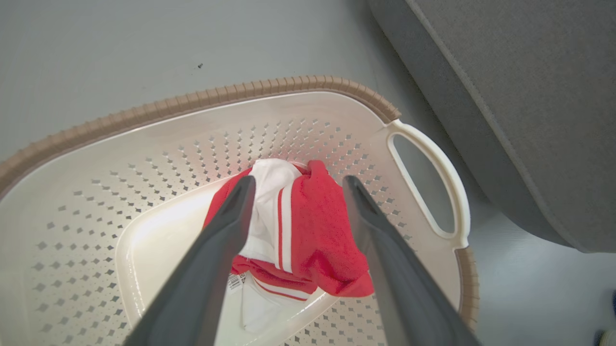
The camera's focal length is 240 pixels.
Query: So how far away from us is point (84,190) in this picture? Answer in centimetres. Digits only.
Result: 16.1
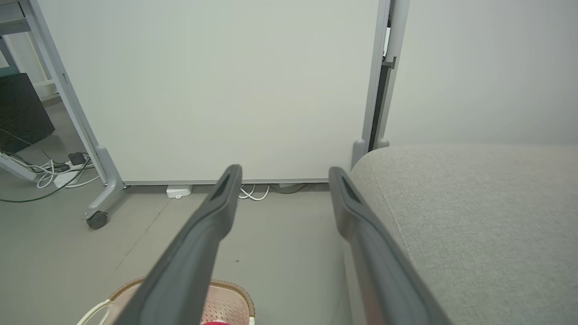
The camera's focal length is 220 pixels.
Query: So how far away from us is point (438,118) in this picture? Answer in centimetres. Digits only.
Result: 68.6
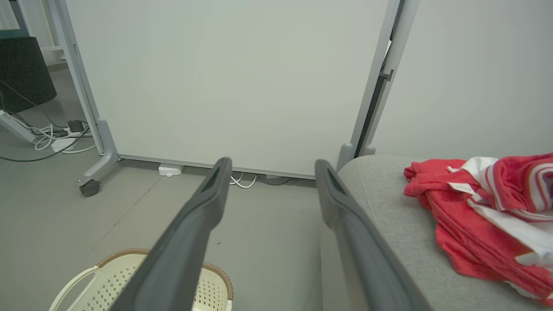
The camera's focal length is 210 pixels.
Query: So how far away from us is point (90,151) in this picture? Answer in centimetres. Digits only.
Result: 100.9
